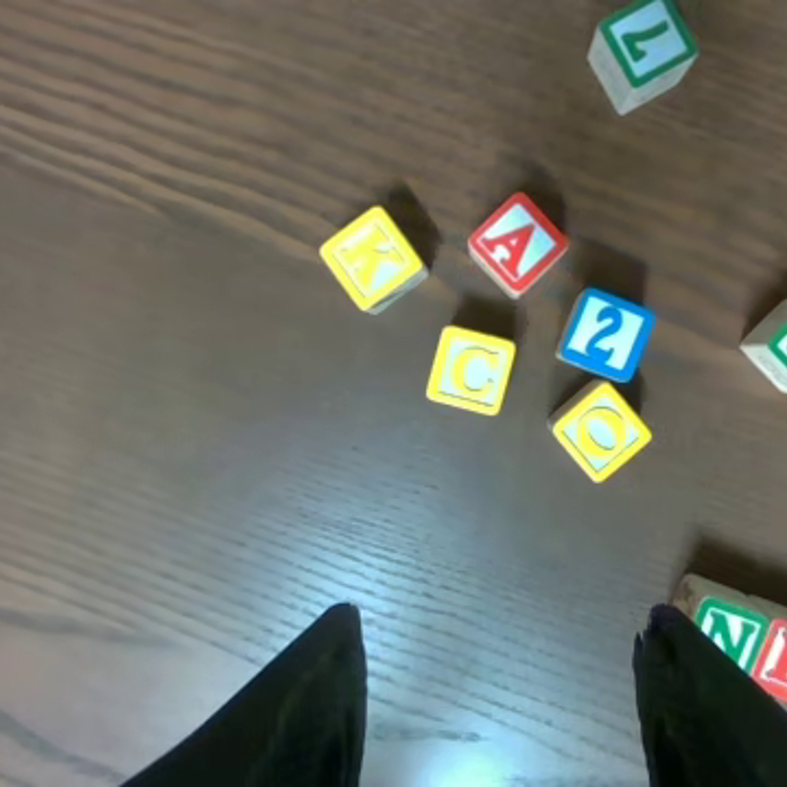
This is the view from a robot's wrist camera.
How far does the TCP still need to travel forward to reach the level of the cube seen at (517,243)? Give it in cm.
In the gripper's forward direction, the gap from the tips to the cube seen at (517,243) measures 20.3 centimeters.
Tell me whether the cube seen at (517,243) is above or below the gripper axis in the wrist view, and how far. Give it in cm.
Relative to where the jaws point in the wrist view, the cube seen at (517,243) is 0.3 centimeters up.
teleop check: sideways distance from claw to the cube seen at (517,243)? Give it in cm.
The lateral shift required before the jaws line up with the cube seen at (517,243) is 0.9 centimeters right.
